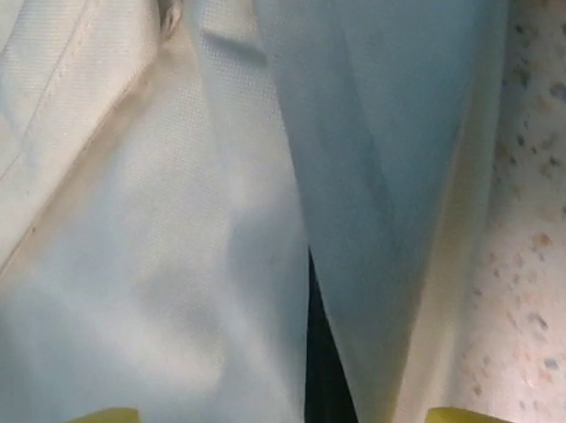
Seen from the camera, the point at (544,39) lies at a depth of 11.6cm.
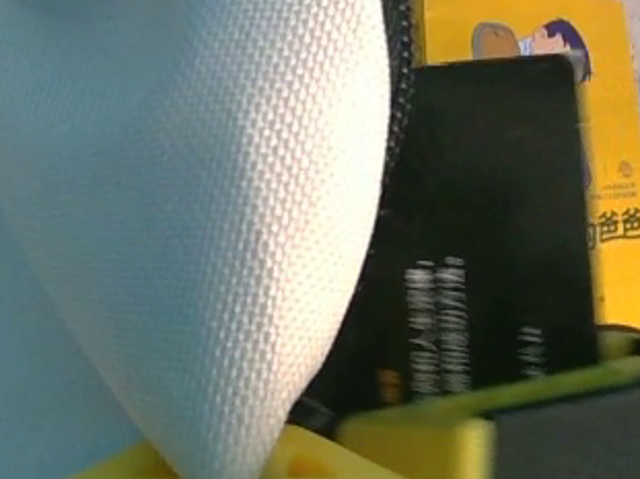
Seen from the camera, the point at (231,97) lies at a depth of 7.3cm.
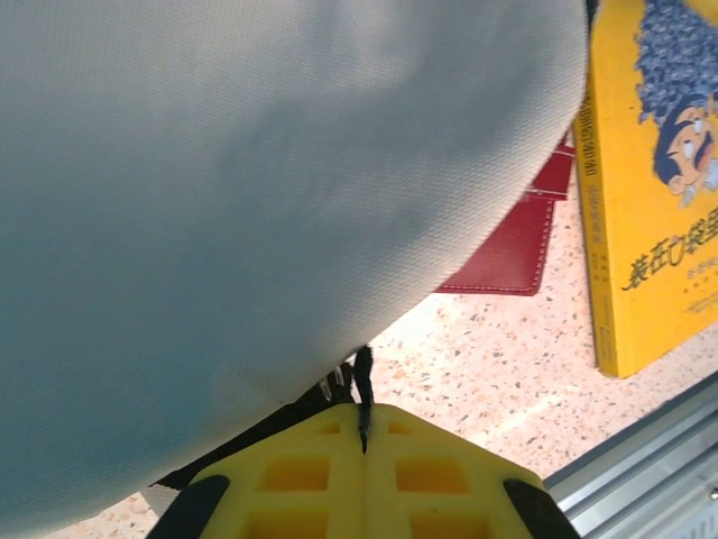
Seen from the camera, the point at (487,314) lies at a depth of 20.3cm.
